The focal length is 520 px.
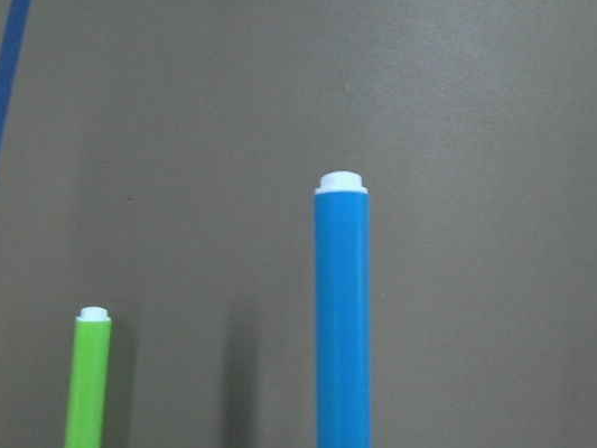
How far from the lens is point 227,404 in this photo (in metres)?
0.248

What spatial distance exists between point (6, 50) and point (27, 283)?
12.3 cm

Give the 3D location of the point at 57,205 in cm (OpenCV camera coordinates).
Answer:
(-12.1, -0.9, 26.0)

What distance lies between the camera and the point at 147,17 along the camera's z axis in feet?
0.899

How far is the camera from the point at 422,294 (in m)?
0.256

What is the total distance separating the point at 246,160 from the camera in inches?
10.39

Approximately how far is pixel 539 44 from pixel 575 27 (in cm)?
2.2

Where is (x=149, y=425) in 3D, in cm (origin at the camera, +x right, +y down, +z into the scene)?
(-7.1, 9.6, 24.7)

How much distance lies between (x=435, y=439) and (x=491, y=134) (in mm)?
154

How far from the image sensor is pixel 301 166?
26.4 centimetres

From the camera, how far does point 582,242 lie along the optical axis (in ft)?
0.852

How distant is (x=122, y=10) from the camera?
0.274 m

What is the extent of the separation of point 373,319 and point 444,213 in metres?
0.064

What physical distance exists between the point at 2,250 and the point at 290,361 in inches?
6.04

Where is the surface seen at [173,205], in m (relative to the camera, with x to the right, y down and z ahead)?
(-0.063, -0.009, 0.261)

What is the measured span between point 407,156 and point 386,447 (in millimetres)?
143

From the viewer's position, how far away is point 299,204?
0.261 m

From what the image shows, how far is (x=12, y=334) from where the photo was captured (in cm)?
25.2

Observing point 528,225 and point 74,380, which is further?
point 528,225

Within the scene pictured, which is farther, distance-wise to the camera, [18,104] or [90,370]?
[18,104]

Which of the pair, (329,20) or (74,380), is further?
(329,20)
